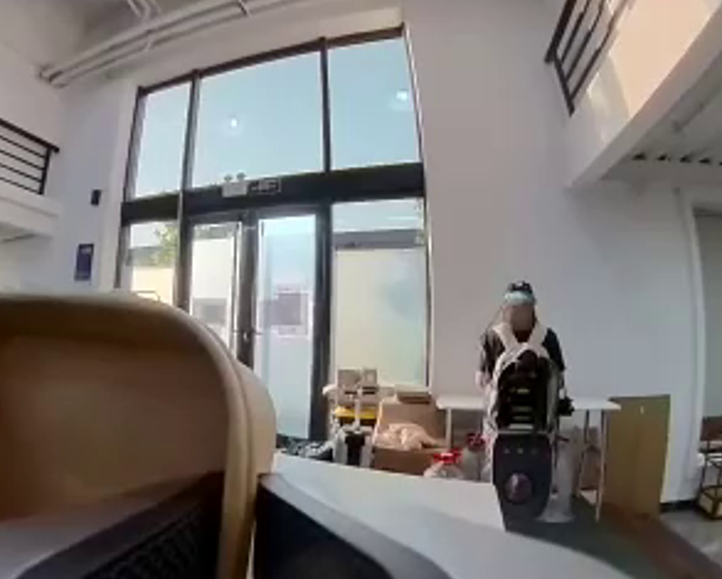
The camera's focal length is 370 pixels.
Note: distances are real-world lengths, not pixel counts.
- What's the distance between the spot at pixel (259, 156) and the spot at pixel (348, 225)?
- My estimate is 119.9 cm.
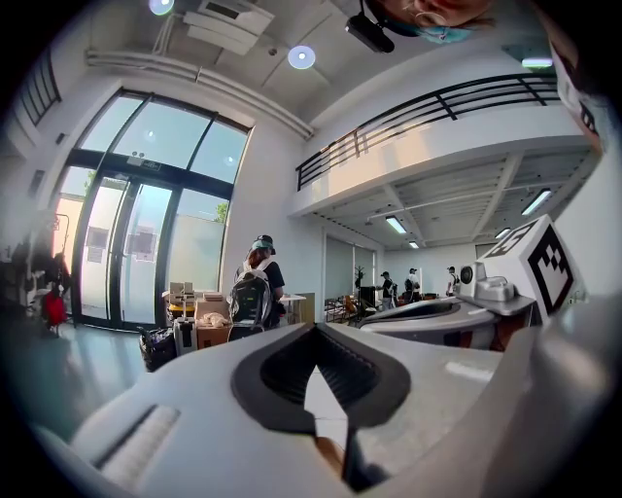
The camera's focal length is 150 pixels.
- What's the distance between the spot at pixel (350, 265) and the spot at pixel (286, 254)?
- My estimate is 235.2 cm.
